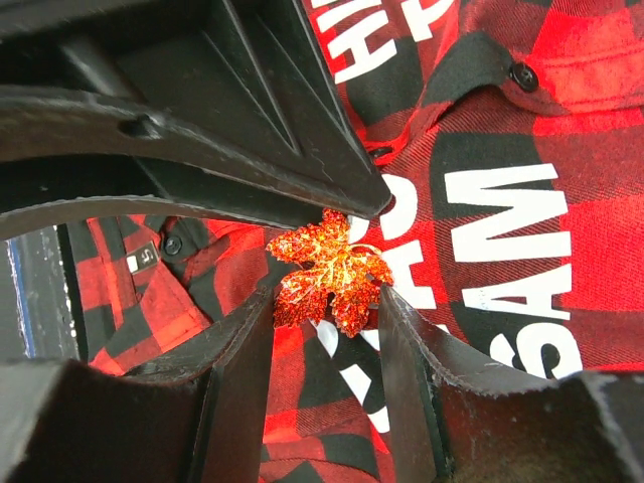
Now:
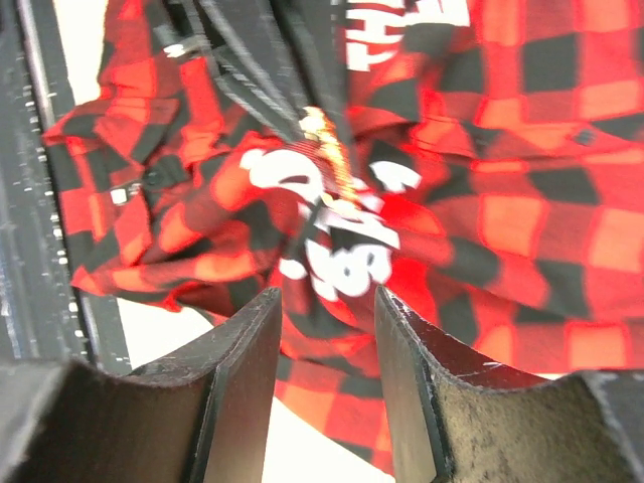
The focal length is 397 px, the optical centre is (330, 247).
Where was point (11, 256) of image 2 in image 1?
[36, 325]
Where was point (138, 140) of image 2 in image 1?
hidden
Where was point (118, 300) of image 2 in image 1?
hidden
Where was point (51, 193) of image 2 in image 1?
[62, 263]
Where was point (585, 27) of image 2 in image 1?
out of view
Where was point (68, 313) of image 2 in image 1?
hidden
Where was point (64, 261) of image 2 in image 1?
[74, 333]
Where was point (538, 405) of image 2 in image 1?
on the gripper
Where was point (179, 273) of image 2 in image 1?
hidden
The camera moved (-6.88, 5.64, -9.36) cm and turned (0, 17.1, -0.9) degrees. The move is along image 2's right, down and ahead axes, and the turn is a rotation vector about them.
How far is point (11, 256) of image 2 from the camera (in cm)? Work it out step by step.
Match in image 1: (36, 325)
Lens distortion: small
Corrected for the turn = (36, 325) rotated by (0, -17.1, 0.9) degrees = (-211, 345)
Shift in x = -211 − 11 = -222 px
Pixels from centre = -211 − 330 = -541 px
Depth = (focal length × move right − pixels from centre × move ahead) / shift = (397 × (-6.88) − (-541) × (-9.36)) / (-222) = (-2731.36 − 5063.76) / (-222) = -7795.12 / (-222) = 35.1 cm
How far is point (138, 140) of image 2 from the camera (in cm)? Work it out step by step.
Match in image 1: hidden, so can't triangulate
Estimated depth ≈ 30.7 cm
